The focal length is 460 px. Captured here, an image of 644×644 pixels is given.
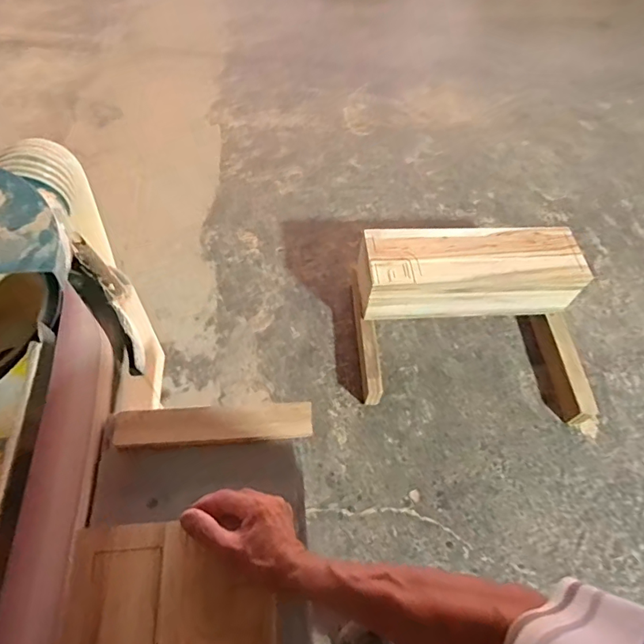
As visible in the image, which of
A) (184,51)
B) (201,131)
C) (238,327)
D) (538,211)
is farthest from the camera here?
(184,51)

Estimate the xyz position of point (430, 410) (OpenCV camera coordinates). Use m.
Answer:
(0.346, 0.284, 1.469)

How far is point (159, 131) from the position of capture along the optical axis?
2.121 m

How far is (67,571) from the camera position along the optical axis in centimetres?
48.8

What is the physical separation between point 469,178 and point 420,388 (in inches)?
40.30

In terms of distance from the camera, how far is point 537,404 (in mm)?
1481

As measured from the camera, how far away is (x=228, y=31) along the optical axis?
2.440 meters

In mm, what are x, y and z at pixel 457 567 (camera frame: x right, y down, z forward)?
(365, 663, 1245)

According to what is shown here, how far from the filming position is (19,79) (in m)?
2.175

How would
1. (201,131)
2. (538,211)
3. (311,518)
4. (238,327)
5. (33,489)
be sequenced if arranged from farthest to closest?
(201,131) > (538,211) > (238,327) > (311,518) > (33,489)

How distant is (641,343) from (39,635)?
1.795 meters

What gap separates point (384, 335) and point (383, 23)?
1.781 m

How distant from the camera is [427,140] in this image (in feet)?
6.806

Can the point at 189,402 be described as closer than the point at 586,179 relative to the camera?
Yes

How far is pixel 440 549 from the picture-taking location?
1267mm

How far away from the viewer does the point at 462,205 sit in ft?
6.217

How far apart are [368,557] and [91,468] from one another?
924mm

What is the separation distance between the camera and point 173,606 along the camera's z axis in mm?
483

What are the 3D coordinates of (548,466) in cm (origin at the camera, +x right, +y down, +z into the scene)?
(67.5, 43.3, 137.7)

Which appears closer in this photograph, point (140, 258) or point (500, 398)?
point (500, 398)

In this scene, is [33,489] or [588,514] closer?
[33,489]

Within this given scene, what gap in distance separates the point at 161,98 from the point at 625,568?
2.545 m

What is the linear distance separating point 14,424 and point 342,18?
2667mm
